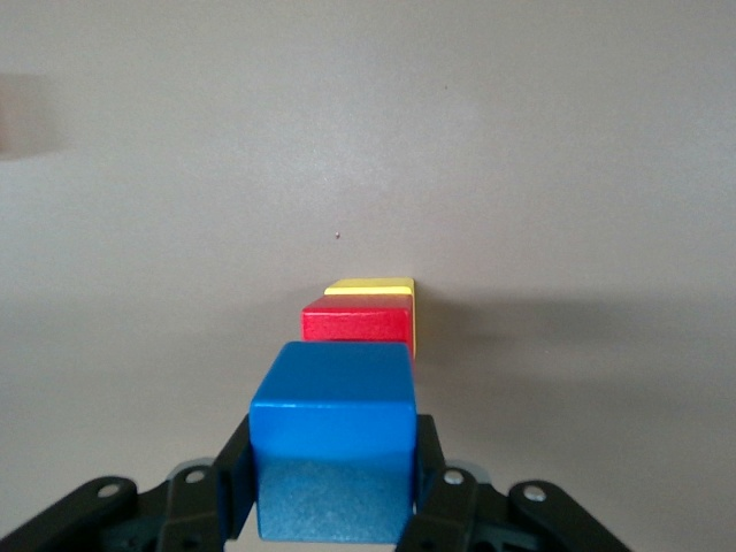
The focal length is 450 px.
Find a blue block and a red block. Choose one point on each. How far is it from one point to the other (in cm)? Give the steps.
Blue block: at (335, 442), depth: about 13.1 cm
Red block: at (358, 321), depth: about 19.2 cm
Gap across the image: about 3.0 cm
Depth gap = 19.2 - 13.1 = 6.1 cm
Total distance = sqrt(gap across the image^2 + depth gap^2) = sqrt(3.0^2 + 6.1^2) = 6.8 cm
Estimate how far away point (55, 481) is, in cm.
33.4
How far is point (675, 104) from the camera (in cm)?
25.8
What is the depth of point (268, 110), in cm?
28.5
